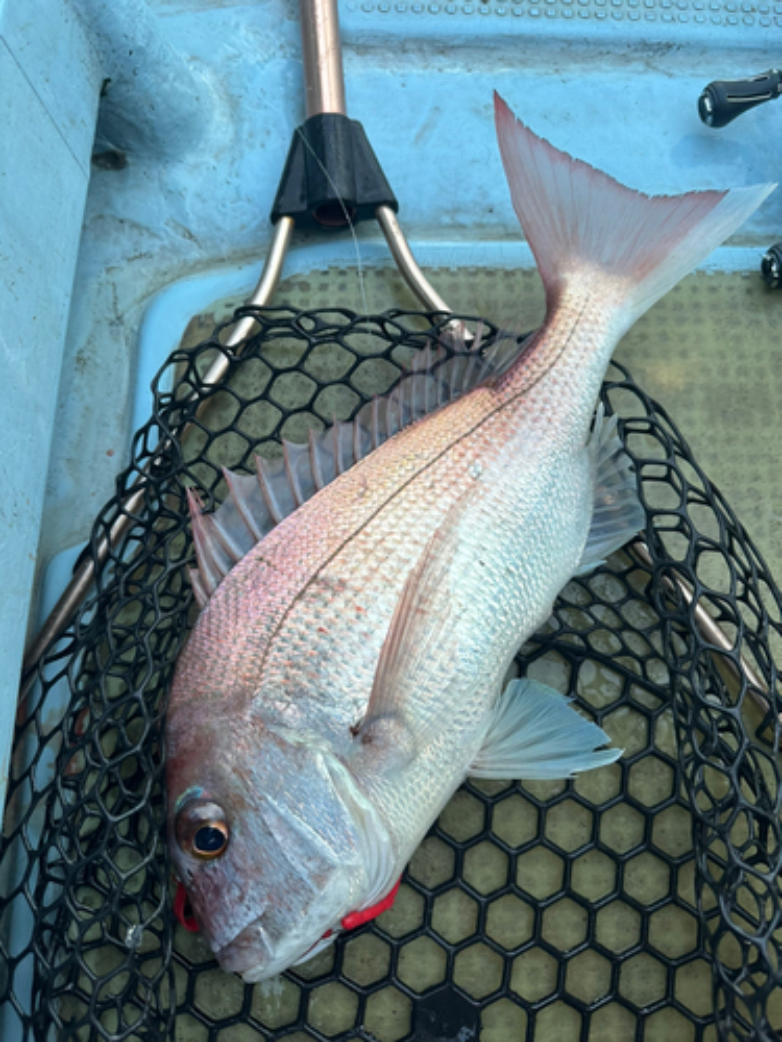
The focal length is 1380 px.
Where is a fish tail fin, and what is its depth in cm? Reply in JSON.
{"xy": [609, 221], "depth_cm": 81.0}
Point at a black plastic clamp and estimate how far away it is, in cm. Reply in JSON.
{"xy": [330, 176], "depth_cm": 89.5}
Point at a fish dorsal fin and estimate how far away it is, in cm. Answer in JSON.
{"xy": [330, 455], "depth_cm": 77.6}
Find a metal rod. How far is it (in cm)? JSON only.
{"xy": [138, 484], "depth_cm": 79.1}
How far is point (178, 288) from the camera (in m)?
0.919
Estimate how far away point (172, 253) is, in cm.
94.4
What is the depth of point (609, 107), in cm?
99.0
